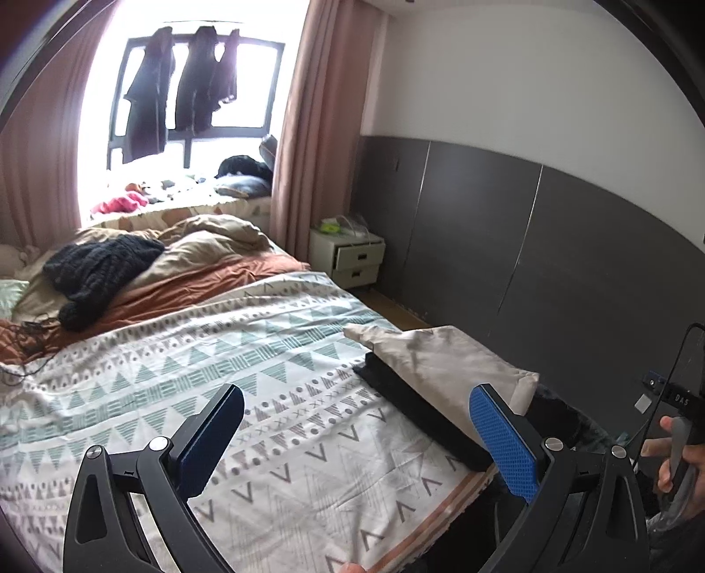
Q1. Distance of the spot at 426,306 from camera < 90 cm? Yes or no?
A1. No

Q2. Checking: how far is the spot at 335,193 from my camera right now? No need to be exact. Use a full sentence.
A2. The distance between the lens and the spot at 335,193 is 182 cm.

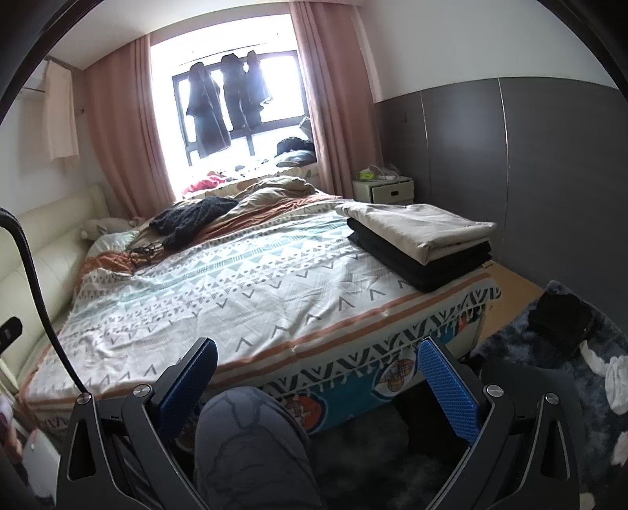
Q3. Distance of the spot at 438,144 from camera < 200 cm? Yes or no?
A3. Yes

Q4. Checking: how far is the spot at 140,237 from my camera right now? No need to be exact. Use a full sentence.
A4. The distance between the lens and the spot at 140,237 is 130 cm.

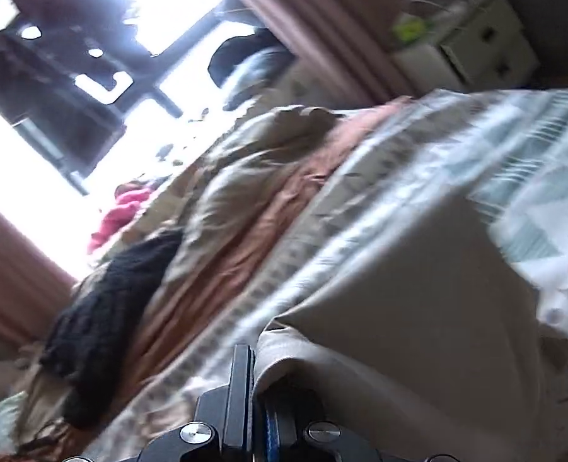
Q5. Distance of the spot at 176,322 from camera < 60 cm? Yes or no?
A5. No

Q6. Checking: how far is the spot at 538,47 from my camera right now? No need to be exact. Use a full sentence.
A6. The distance between the lens and the spot at 538,47 is 112 cm.

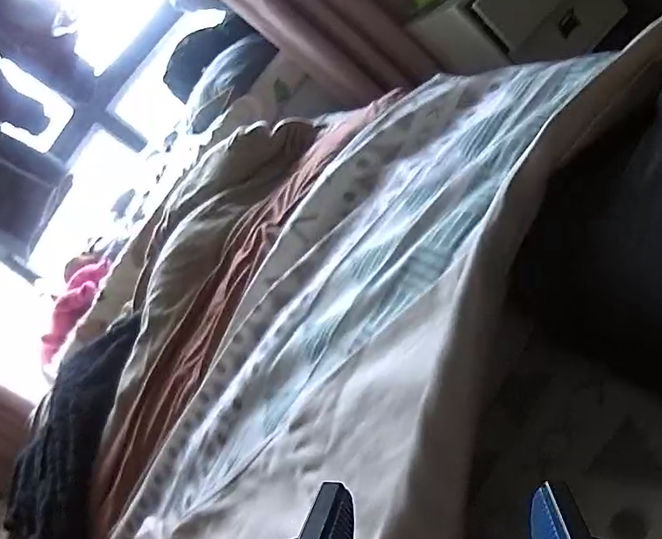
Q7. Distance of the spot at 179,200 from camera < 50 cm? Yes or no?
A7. No

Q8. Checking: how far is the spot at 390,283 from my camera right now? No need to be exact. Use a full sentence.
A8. The distance between the lens and the spot at 390,283 is 45 cm.

